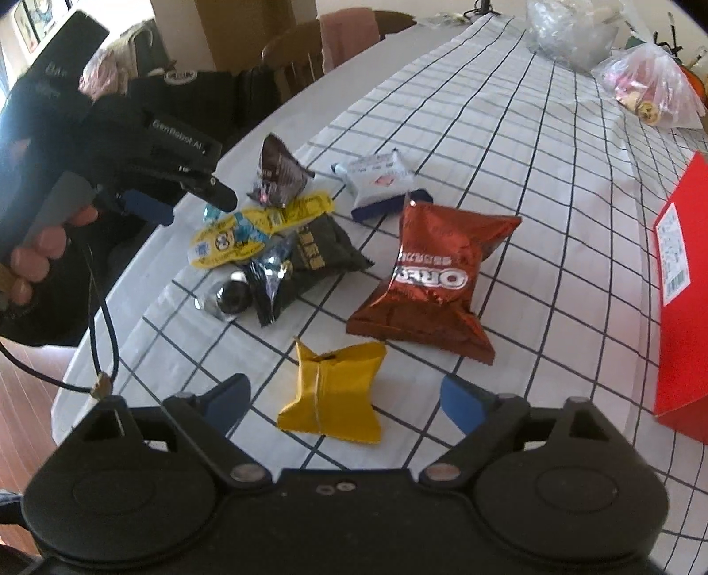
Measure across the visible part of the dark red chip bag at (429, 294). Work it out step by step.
Real size ~ 8.0 cm
Endpoints: (420, 342), (447, 207)
Apparent size = sqrt((447 - 420)**2 + (342 - 207)**2) = 138 px
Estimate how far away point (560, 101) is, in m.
0.34
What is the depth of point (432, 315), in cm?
17.1
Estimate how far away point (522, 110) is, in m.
0.33
